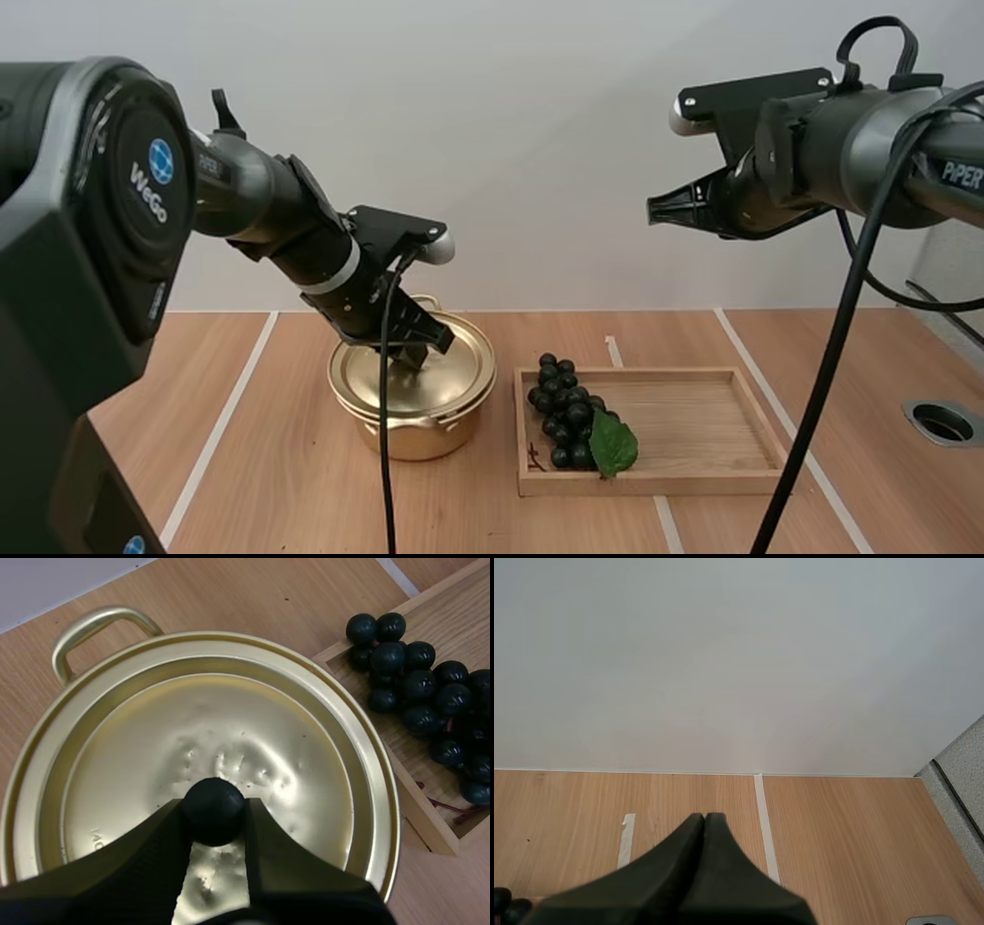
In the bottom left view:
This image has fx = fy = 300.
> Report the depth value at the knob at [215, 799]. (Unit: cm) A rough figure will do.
12 centimetres
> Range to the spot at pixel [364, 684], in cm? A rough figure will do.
22 centimetres
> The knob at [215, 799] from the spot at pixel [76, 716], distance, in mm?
75 millimetres
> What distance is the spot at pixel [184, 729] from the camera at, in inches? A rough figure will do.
6 inches
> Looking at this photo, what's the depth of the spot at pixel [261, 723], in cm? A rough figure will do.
14 centimetres
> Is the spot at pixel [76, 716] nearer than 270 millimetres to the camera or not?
yes
